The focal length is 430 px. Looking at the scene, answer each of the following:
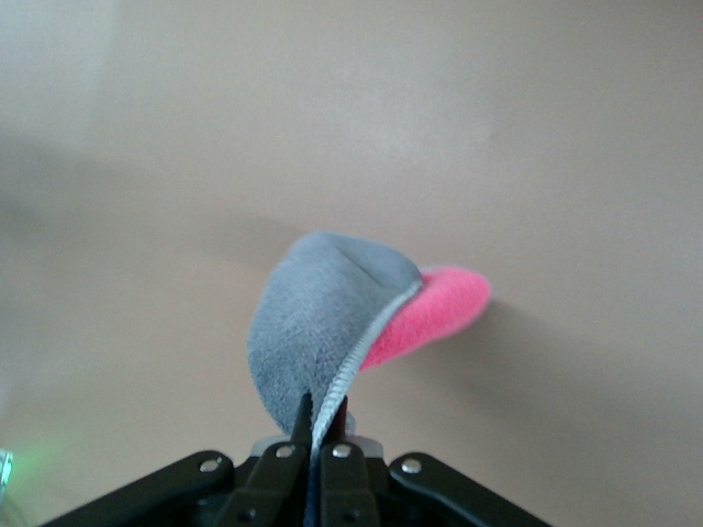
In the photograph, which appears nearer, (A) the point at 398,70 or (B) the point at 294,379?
(B) the point at 294,379

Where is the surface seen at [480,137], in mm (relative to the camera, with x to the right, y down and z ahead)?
(125, -127, 420)

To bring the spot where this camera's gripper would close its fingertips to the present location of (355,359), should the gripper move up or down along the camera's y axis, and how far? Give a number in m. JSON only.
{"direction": "up", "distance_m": 0.027}

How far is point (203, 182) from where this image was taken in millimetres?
494

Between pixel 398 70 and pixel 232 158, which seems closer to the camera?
pixel 398 70

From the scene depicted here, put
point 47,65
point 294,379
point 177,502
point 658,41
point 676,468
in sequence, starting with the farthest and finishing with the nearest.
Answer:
point 47,65 → point 676,468 → point 658,41 → point 294,379 → point 177,502

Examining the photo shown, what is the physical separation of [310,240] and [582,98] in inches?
12.74

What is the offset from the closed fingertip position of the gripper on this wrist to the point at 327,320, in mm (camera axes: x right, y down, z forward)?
(1, -38, 2)

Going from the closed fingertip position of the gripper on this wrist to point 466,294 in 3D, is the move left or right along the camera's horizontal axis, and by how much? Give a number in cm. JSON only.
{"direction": "right", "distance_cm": 11.0}

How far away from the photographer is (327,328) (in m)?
0.162

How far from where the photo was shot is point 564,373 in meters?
0.427

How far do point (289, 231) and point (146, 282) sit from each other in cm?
20.1

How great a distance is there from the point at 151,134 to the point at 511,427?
0.525m

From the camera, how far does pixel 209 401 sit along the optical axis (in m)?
0.523

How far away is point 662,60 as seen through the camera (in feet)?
1.245

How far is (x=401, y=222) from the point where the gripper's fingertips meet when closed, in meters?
0.308

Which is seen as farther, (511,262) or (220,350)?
(220,350)

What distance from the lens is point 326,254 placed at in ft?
0.700

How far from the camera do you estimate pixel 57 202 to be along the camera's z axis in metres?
0.544

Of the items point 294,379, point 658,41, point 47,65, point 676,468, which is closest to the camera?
point 294,379

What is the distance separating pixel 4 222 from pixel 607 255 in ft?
2.410

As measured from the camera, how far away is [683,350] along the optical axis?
1.314 ft

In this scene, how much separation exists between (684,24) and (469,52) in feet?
0.601

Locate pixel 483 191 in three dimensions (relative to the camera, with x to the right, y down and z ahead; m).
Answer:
(0.130, -0.074, 0.425)

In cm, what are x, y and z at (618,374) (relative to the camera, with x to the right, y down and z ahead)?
(26.1, 10.8, 41.5)

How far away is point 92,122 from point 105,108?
0.026m

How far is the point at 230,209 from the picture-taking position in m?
0.489
